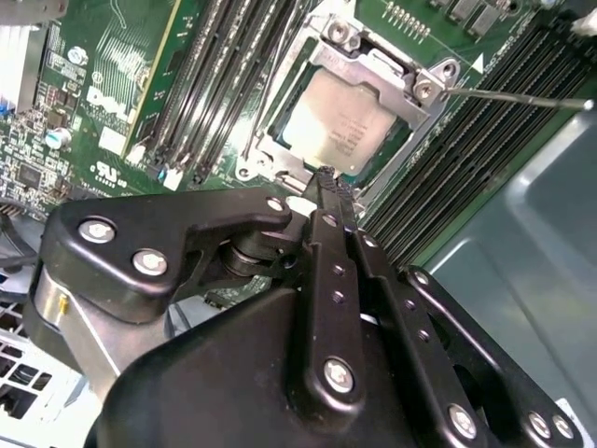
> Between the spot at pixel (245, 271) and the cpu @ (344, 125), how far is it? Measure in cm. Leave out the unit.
9.5
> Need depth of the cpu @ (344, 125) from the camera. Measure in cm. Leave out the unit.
17.3
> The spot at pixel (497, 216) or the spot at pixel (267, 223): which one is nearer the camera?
spot at pixel (267, 223)
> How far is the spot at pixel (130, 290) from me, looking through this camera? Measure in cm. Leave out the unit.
6.4
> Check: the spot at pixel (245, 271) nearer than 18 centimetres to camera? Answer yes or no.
Yes.
